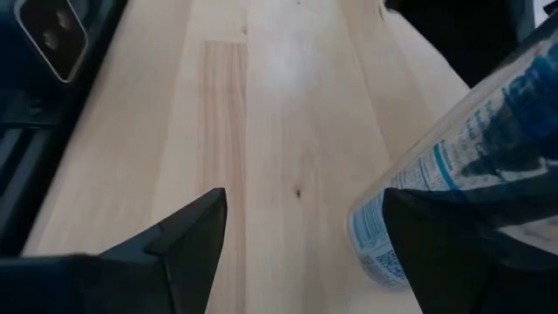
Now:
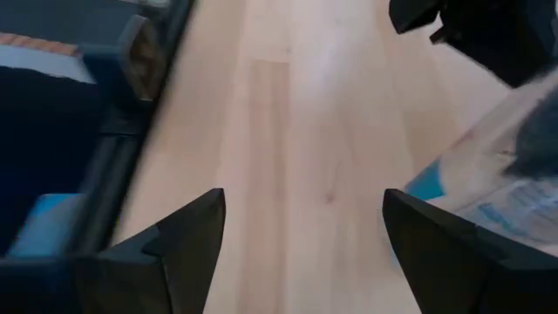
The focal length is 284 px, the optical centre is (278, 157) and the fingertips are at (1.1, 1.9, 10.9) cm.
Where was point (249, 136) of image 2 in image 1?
[201, 124]
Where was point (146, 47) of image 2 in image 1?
[61, 16]
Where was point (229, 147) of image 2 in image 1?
[176, 137]
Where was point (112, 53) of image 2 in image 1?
[8, 16]
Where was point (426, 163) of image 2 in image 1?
[403, 152]
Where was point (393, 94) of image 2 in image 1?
[363, 82]
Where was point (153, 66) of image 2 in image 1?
[81, 45]
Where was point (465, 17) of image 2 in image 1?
out of view
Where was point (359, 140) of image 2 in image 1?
[328, 130]
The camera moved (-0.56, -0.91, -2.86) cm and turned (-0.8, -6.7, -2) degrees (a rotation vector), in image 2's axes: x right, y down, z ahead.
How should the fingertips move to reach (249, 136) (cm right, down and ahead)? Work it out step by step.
In image 1: (201, 124)
Lens distortion: small
With the camera's turn undone = (201, 124) rotated by (0.8, 6.7, 2) degrees = (237, 119)
Disparity in y = 119 - 136 = -17 px
Pixels from centre = 119 - 157 = -38 px
Depth = (focal length * move down - pixels from centre * move ahead) / disparity = (284 * (-0.91) - (-38) * (-2.86)) / (-17) = (-258.44 - 108.68) / (-17) = -367.12 / (-17) = 21.6 cm
Right of the camera = (x - centre x) * depth / focal length = (249 - 278) * 21.6 / 284 = -2.2 cm
Down from the camera = (y - centre y) * depth / focal length = (136 - 157) * 21.6 / 284 = -1.6 cm
Offset = (right, down, depth) - fingertips = (-2.2, -1.6, 21.6) - (1.1, 1.9, 10.9) = (-3.3, -3.5, 10.7) cm
Between the fingers? no
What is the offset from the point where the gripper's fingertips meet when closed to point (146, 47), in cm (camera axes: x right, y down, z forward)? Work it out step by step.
In image 1: (61, 16)
Lens distortion: small
With the camera's turn undone = (61, 16) rotated by (0.8, 6.7, 2) degrees = (113, 15)
Disparity in x = 113 - 146 = -33 px
Pixels from centre = 113 - 278 = -165 px
Depth = (focal length * move right - pixels from centre * move ahead) / disparity = (284 * (-0.56) - (-165) * (-2.86)) / (-33) = (-159.04 - 471.9) / (-33) = -630.94 / (-33) = 19.1 cm
Right of the camera = (x - centre x) * depth / focal length = (146 - 278) * 19.1 / 284 = -8.9 cm
Down from the camera = (y - centre y) * depth / focal length = (47 - 157) * 19.1 / 284 = -7.4 cm
Offset = (right, down, depth) - fingertips = (-8.9, -7.4, 19.1) - (1.1, 1.9, 10.9) = (-10.0, -9.3, 8.2) cm
Between the fingers? no
